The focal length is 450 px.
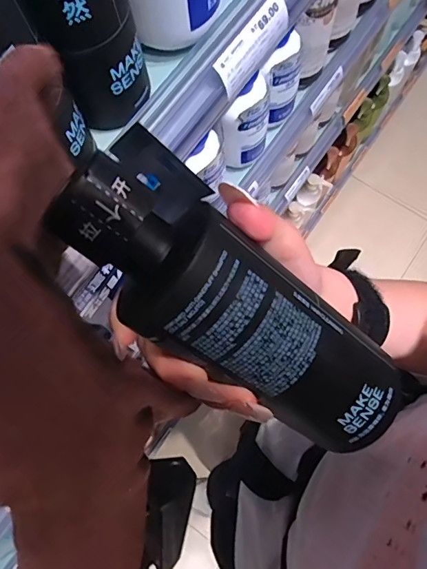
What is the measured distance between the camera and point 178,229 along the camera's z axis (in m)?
0.19

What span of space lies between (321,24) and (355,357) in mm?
502

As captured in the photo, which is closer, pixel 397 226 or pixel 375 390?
pixel 375 390

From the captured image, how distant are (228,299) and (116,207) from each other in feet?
0.19

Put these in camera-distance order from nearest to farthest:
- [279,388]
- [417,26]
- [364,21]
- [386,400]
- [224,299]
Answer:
[224,299] < [279,388] < [386,400] < [364,21] < [417,26]

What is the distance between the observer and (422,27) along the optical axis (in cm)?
116.8

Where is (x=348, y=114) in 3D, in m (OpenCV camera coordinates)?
(0.317, -0.398, 1.050)

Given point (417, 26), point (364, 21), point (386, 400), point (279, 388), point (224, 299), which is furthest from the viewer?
point (417, 26)

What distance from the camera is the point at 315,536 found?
12.28 inches

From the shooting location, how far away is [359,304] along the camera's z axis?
0.978 ft

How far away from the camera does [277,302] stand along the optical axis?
190mm

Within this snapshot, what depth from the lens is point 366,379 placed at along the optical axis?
216mm

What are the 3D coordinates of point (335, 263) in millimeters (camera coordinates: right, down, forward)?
(84, -14, 307)

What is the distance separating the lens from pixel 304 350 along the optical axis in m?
0.20

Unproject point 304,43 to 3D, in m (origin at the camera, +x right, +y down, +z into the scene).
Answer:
(0.116, -0.306, 0.570)

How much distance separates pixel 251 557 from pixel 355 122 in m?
1.01

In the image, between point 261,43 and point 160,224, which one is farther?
point 261,43

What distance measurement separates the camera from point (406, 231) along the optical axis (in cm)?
161.1

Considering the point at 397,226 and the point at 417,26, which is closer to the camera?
the point at 417,26

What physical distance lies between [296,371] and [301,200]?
3.155 ft

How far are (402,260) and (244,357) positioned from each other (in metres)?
1.71

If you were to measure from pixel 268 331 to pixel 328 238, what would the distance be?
166.4 cm

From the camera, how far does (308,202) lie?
1.12 m
